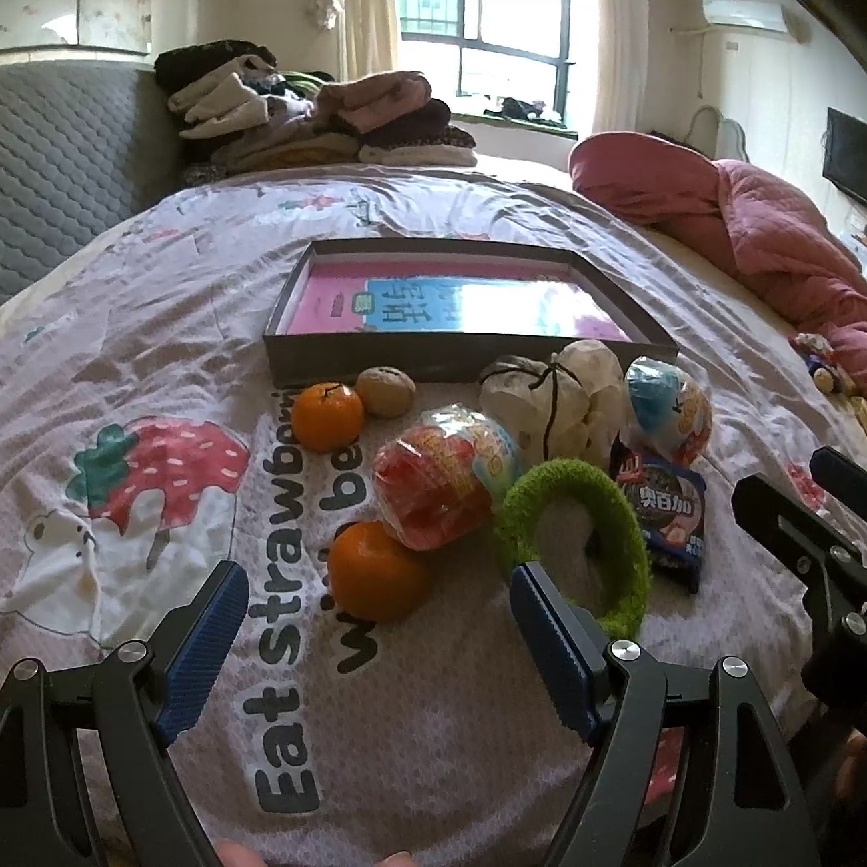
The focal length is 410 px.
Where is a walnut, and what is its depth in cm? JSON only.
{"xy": [385, 391], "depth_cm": 22.3}
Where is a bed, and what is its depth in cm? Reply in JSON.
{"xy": [55, 373], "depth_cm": 27.2}
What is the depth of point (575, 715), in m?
0.064
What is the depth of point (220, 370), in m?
0.281
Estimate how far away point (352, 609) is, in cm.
15.3
